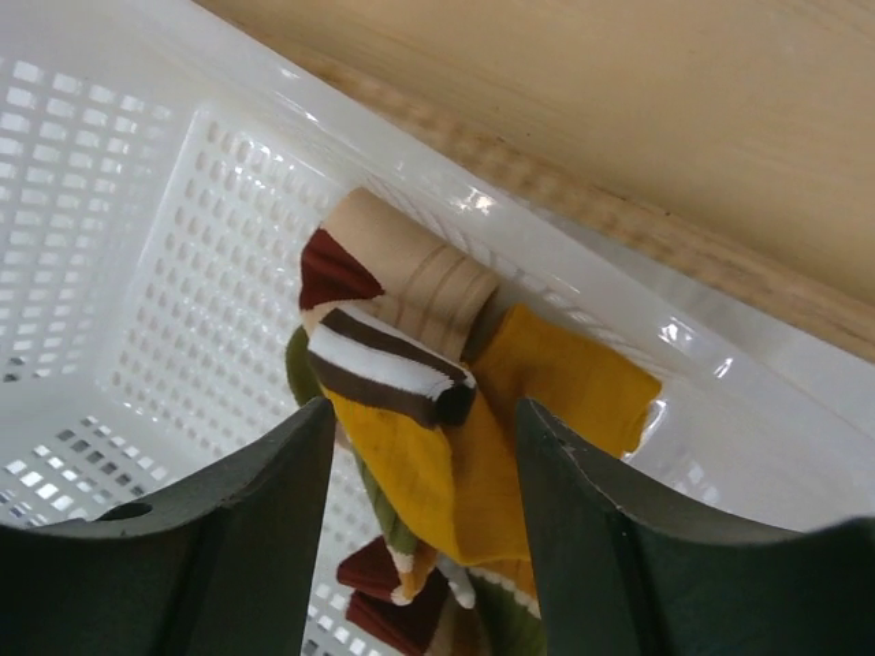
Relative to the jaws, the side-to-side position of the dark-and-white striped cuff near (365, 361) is 0.9in left.
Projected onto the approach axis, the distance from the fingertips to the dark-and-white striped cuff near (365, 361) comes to 1.6in.
